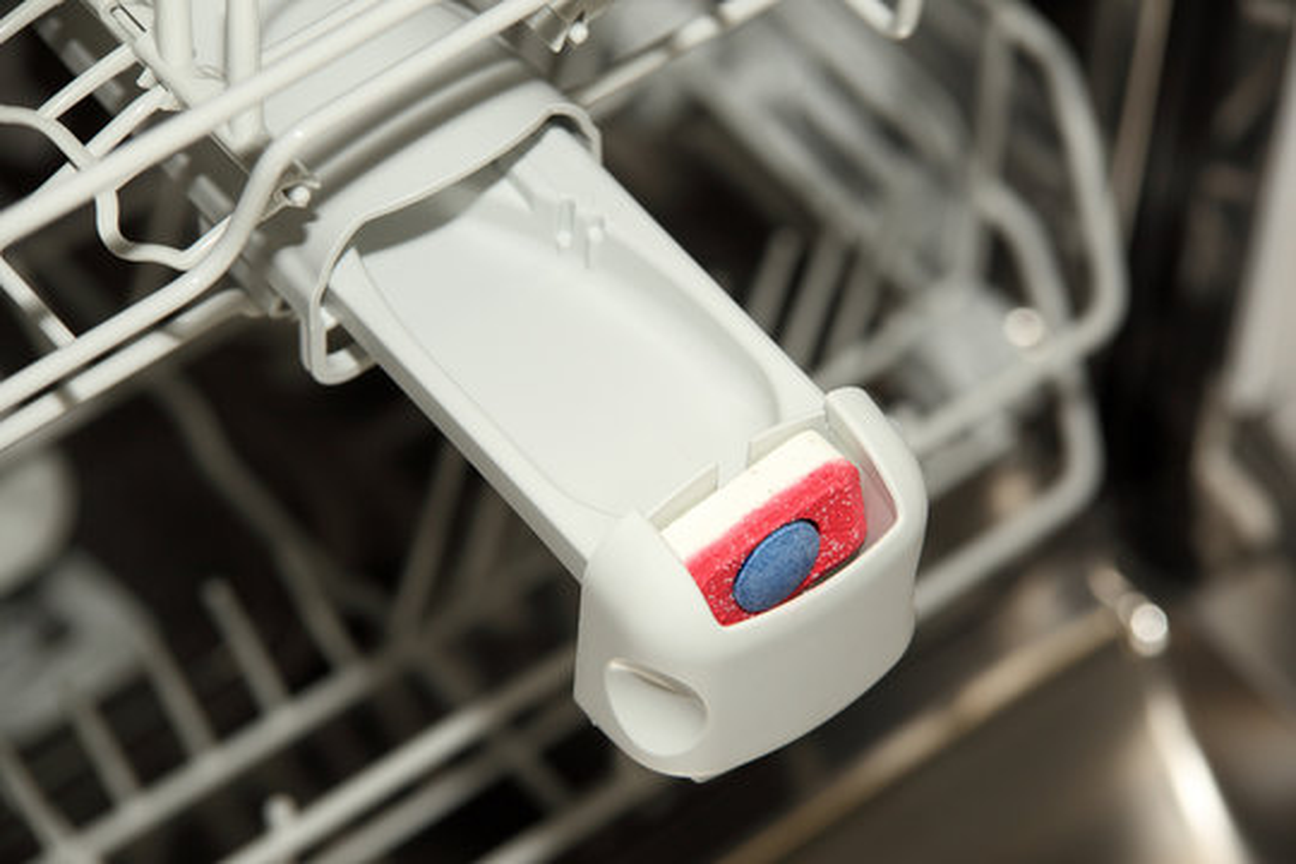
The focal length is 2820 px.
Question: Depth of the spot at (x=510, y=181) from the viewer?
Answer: ~53.4 cm

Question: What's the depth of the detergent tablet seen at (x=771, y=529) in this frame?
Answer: ~48.0 cm

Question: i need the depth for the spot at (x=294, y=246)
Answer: ~51.2 cm

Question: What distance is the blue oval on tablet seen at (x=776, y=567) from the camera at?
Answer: ~48.1 cm

